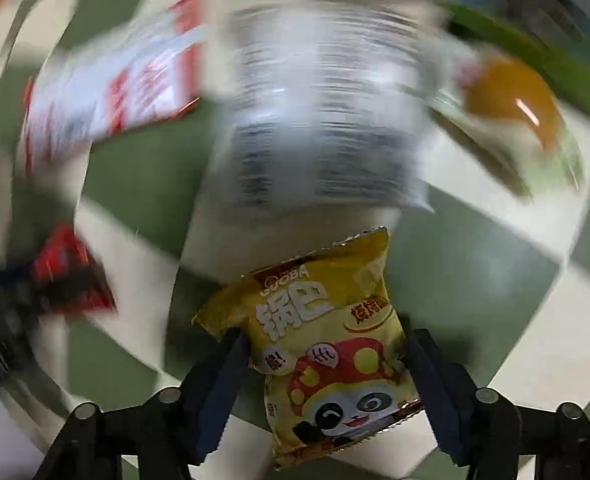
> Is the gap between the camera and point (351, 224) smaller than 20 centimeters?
Yes
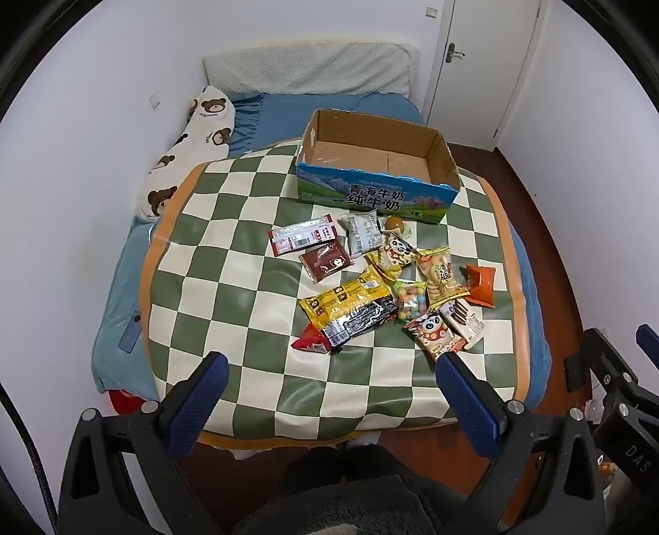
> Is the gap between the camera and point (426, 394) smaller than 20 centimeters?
No
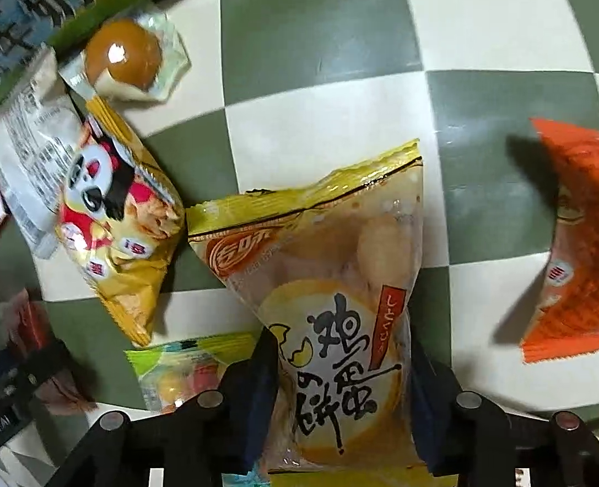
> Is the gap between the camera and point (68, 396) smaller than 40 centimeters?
Yes
